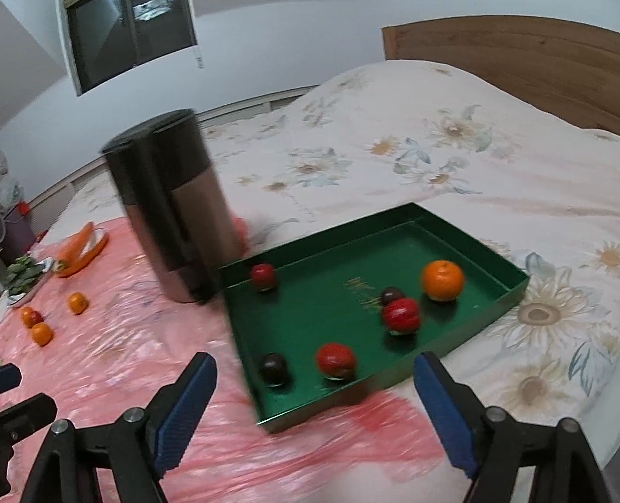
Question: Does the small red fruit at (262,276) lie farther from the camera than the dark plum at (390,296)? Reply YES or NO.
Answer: YES

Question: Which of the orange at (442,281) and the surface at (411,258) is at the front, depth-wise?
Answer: Going with the orange at (442,281).

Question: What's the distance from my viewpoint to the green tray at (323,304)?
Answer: 30.9 centimetres from the camera.

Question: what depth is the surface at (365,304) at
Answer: About 29.8 centimetres.

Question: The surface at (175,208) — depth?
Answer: It's roughly 28.7 centimetres from the lens.

